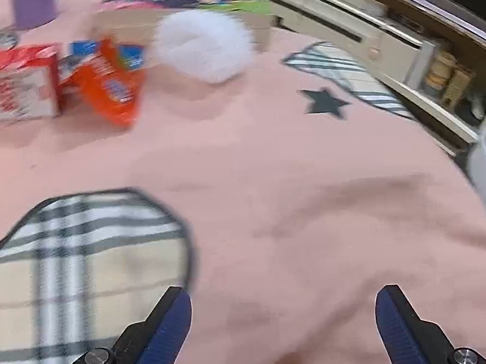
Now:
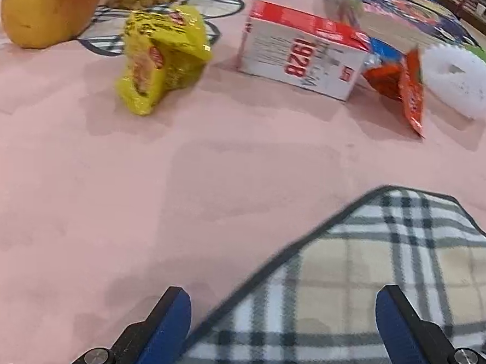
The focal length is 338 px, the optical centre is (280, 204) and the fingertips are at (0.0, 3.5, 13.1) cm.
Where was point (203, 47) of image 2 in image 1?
out of view
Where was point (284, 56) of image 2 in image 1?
out of view
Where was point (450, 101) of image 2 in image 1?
[188, 73]
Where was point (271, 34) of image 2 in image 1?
out of view
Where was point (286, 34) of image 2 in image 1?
out of view
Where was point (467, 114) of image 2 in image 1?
[211, 80]
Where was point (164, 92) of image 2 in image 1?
out of view
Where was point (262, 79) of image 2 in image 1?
out of view
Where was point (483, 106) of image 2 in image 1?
[229, 65]
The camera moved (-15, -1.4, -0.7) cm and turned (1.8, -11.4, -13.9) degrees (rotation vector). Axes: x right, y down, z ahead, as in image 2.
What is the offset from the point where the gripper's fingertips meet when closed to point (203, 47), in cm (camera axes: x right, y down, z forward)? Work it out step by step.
Same point in image 1: out of view, so can't triangulate
Estimated depth: about 17.1 cm
Right of the camera: about -4.3 cm
Down from the camera: about -8.8 cm
From the fingertips = (right, down, depth) - fingertips = (-4.3, -8.8, 17.1) - (0.0, 3.5, 13.1) = (-4.3, -12.3, 4.0) cm
Between the fingers? no
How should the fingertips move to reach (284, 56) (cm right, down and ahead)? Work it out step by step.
Same point in image 1: out of view, so can't triangulate
Estimated depth: about 21.5 cm
Right of the camera: about 0.3 cm
Down from the camera: about -10.1 cm
From the fingertips = (right, down, depth) - fingertips = (0.3, -10.1, 21.5) - (0.0, 3.5, 13.1) = (0.3, -13.6, 8.4) cm
Between the fingers? no
